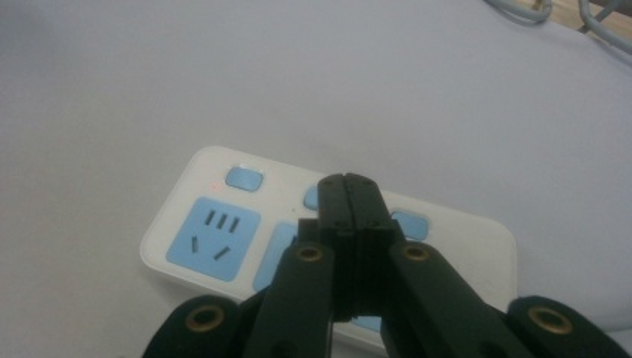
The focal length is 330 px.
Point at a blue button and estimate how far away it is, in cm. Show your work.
Position in the image: (245, 179)
Edge pixels: (228, 175), (261, 183)
Apparent size = √((261 − 228)² + (183 − 175)²) = 34 px
Real size ≈ 1.8 cm
Distance from the camera = focal length × real size ÷ apparent size = 330 × 1.8 ÷ 34 = 17.5 cm
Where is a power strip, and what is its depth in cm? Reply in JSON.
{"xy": [219, 234], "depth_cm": 15.0}
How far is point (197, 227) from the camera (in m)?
0.152
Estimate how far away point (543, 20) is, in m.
0.291
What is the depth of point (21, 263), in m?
0.172
